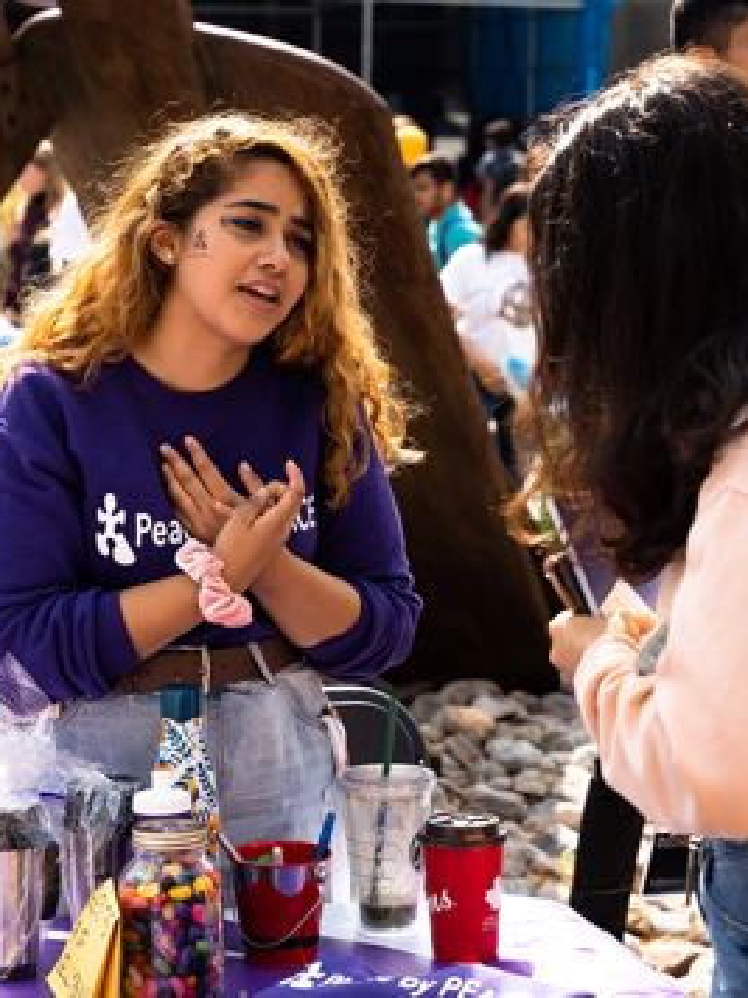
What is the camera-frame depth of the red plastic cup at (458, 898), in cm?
269.7
